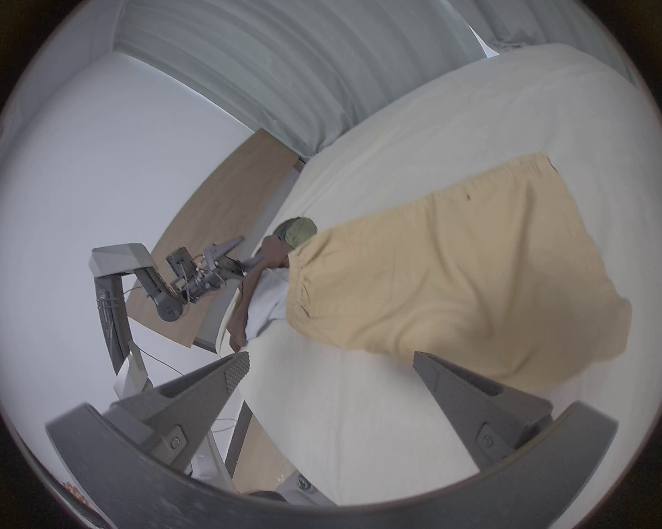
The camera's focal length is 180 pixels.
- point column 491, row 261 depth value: 16 centimetres
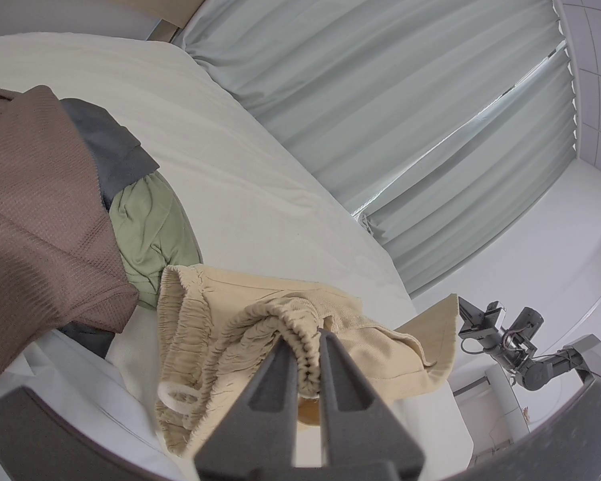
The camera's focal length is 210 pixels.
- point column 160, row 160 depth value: 26 centimetres
